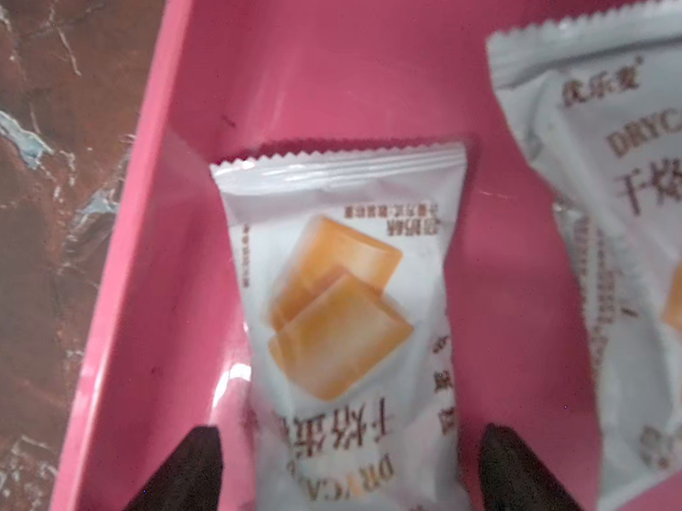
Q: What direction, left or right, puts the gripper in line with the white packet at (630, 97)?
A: right
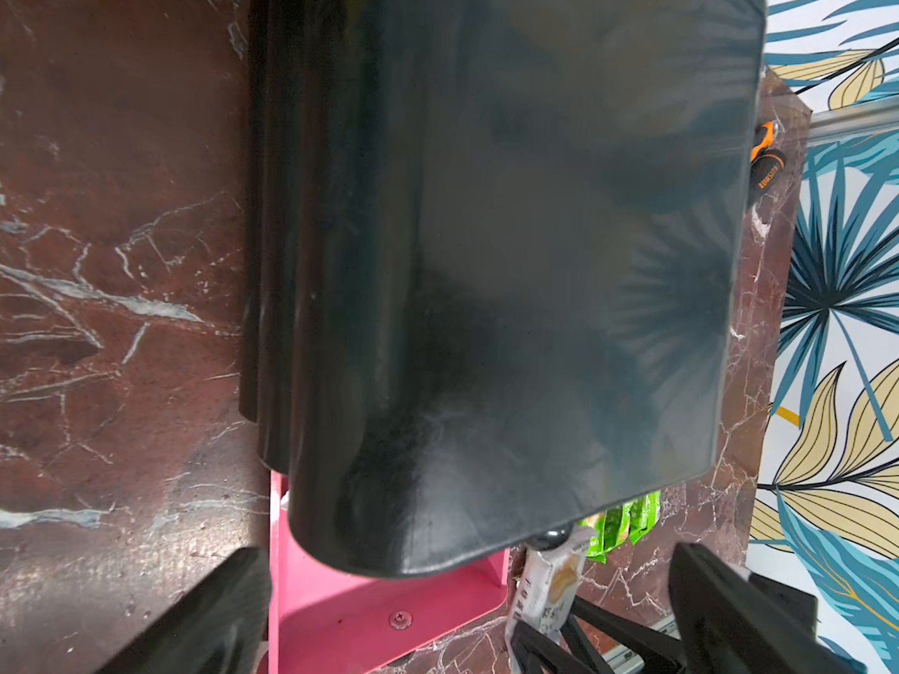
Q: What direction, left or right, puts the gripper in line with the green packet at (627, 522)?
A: right
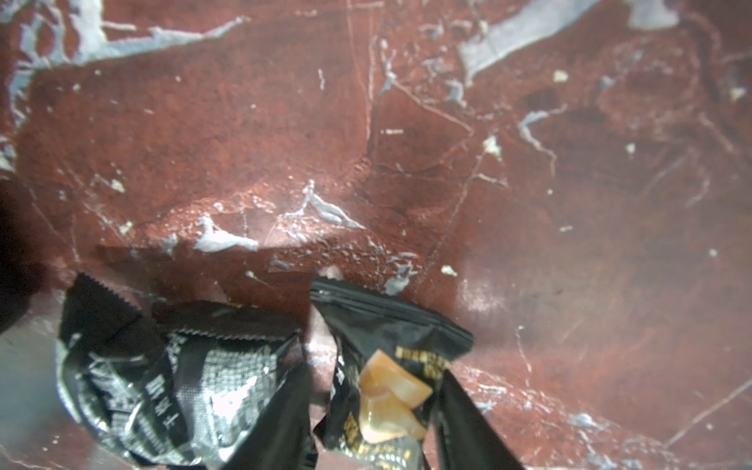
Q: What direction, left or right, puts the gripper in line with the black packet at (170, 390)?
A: left
